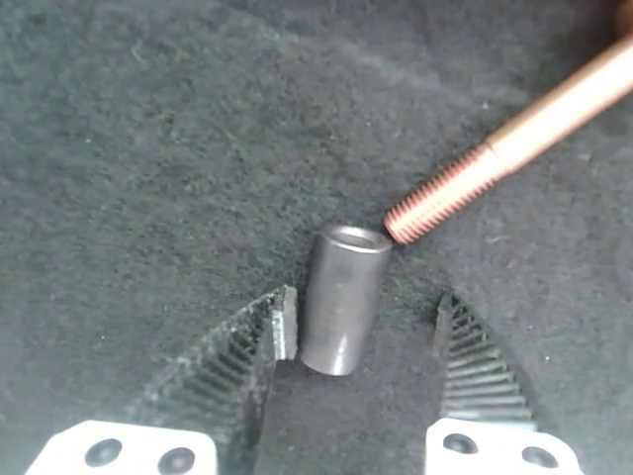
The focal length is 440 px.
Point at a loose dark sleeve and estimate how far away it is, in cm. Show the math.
Position in the image: (344, 297)
Edge pixels: (319, 372), (358, 227)
Size in pixels = √((358 - 319)² + (372 - 227)²) = 150 px
Physical size ≈ 3.9 cm
Depth = focal length · physical size / size in pixels = 440 · 3.9 / 150 = 11.4 cm
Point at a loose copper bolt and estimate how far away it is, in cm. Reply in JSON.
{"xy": [499, 158], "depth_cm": 10.3}
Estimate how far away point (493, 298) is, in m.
0.121
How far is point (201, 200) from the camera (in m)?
0.118
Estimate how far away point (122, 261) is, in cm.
12.3
